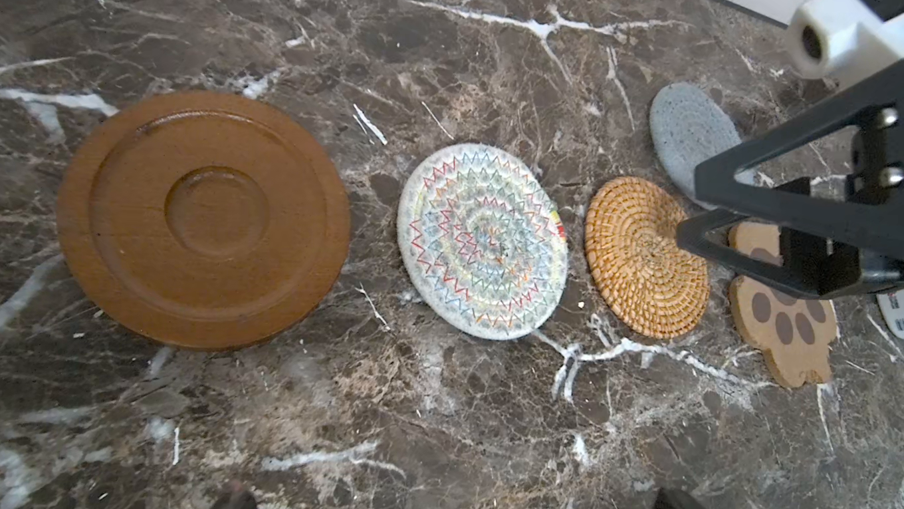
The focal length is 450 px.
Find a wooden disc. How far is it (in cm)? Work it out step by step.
Position in the image: (203, 194)
Edge pixels: (203, 92), (203, 348)
Apparent size = 348 − 92 = 256 px
Physical size ≈ 10.7 cm
Depth = focal length × physical size ÷ apparent size = 450 × 10.7 ÷ 256 = 18.8 cm
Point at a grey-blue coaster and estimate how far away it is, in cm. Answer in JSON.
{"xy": [694, 131], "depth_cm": 36.0}
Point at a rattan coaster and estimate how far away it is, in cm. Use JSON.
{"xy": [650, 281], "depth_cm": 29.4}
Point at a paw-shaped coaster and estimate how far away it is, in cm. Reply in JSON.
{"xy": [783, 325], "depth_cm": 33.7}
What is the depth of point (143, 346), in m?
0.176
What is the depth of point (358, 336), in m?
0.212
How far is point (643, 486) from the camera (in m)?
0.254
